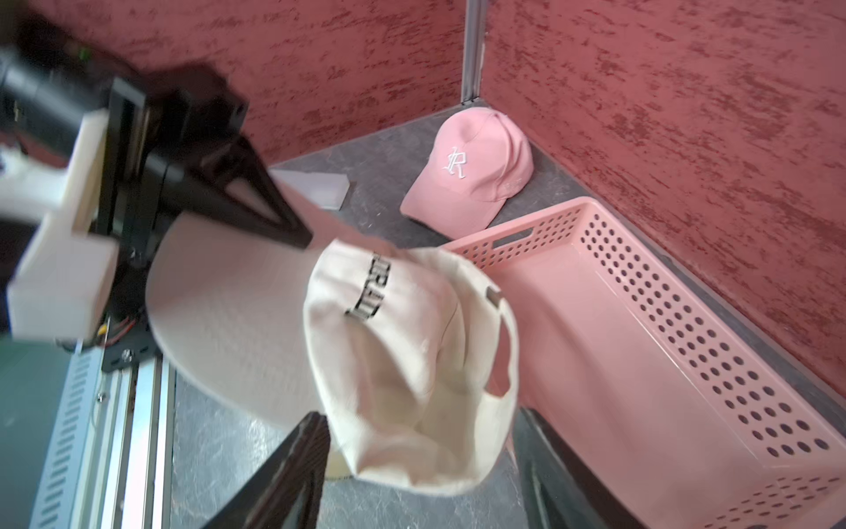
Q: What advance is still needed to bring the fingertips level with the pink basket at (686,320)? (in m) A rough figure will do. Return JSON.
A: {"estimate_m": 0.21}
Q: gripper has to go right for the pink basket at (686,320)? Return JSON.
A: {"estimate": true}
